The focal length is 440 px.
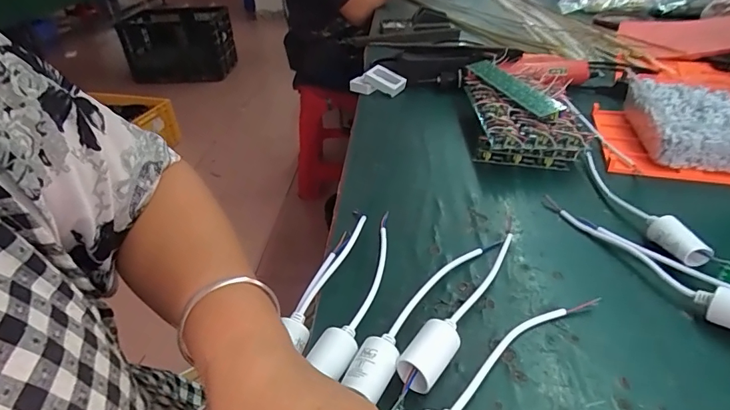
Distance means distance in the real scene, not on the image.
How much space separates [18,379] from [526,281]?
33.5 cm

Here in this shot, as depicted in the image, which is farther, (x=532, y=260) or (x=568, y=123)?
(x=568, y=123)

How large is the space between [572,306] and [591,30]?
79.8 centimetres

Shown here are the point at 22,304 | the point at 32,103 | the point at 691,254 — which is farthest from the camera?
the point at 691,254

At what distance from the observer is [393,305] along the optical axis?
0.35 meters

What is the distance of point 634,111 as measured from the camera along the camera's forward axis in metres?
0.59

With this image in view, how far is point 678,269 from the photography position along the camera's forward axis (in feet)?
1.19

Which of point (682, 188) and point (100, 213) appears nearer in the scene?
point (100, 213)

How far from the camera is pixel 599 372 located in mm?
297

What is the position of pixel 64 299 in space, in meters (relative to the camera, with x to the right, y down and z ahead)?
(-0.134, 0.042, 0.195)

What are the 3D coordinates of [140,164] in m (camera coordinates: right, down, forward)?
(-0.148, -0.027, 0.288)

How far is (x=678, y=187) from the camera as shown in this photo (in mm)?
481

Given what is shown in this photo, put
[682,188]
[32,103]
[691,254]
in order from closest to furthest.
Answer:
[32,103], [691,254], [682,188]

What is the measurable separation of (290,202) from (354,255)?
1.40 meters

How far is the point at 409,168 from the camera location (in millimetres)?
534

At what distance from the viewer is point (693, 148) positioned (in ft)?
1.52

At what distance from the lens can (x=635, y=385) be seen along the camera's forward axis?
0.947 feet

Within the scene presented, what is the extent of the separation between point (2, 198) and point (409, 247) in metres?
0.30

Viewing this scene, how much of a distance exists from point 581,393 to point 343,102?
1455mm

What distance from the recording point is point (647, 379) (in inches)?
11.46

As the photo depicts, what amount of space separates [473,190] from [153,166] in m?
0.32

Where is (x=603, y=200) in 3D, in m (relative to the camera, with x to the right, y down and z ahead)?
(0.245, -0.005, 0.450)

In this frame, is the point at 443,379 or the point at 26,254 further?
the point at 443,379
